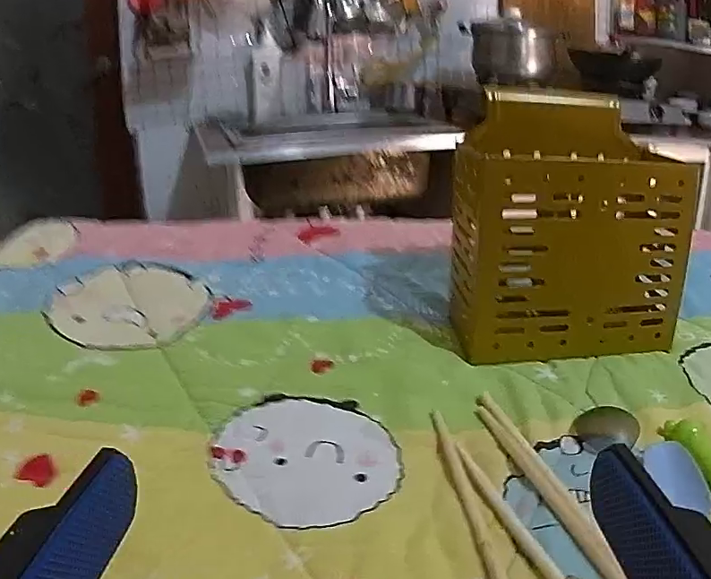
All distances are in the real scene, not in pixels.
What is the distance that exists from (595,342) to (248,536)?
24.6 centimetres

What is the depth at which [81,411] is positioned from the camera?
282mm

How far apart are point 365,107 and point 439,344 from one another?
4.528 ft

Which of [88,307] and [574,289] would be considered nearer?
[574,289]

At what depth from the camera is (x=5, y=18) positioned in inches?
48.35

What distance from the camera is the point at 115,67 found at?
54.92 inches

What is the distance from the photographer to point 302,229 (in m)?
0.55

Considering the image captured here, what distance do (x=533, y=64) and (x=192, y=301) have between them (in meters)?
1.29

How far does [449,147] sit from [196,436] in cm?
104.4

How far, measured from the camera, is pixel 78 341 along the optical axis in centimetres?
34.8

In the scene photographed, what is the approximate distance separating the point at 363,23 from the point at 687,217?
1390 millimetres

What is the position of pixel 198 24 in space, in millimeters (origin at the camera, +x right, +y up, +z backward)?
(-452, 762, -1420)

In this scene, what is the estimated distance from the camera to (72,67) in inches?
53.52

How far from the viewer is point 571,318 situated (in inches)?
13.02

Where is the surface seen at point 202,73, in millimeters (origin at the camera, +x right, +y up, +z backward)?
(-444, 627, -1485)

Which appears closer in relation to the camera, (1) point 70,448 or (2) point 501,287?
(1) point 70,448

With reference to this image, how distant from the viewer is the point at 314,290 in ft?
1.40

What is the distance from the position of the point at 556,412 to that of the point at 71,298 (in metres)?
0.37

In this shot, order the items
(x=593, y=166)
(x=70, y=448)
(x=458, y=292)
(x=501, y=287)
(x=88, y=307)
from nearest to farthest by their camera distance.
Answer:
1. (x=70, y=448)
2. (x=593, y=166)
3. (x=501, y=287)
4. (x=458, y=292)
5. (x=88, y=307)

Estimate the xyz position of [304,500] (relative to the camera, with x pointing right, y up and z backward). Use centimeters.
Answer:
(-2.3, -9.4, -23.5)

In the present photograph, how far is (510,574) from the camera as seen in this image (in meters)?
0.19

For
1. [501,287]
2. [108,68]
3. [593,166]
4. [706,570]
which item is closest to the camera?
[706,570]
